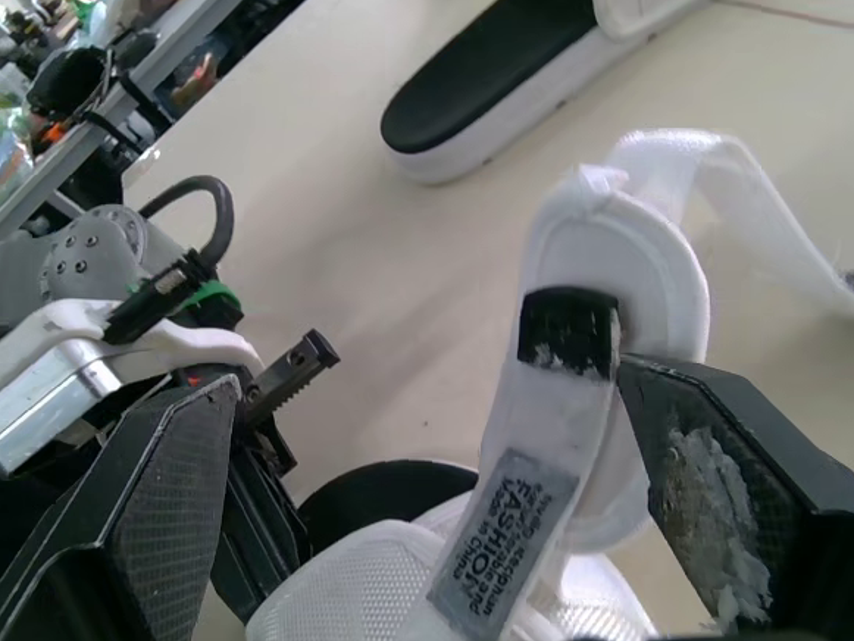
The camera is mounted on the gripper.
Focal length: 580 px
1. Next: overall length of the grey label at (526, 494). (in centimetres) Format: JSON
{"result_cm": 3.8}
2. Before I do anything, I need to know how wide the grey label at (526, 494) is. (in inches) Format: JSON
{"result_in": 0.6}
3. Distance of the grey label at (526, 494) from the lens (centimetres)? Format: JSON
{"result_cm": 11.2}
